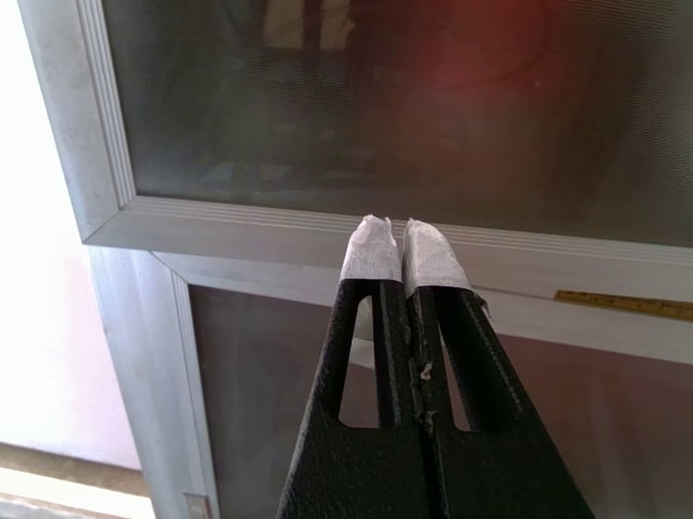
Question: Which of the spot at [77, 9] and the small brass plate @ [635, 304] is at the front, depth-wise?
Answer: The spot at [77, 9]

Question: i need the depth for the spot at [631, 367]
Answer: Approximately 41.6 cm

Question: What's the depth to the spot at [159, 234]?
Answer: Approximately 41.6 cm

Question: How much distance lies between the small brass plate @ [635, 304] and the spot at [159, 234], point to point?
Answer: Approximately 31.8 cm

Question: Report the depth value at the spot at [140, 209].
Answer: Approximately 41.8 cm

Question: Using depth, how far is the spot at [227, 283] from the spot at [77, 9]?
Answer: Approximately 19.6 cm

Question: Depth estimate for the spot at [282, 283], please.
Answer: Approximately 41.9 cm

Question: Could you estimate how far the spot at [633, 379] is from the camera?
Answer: Approximately 42.3 cm

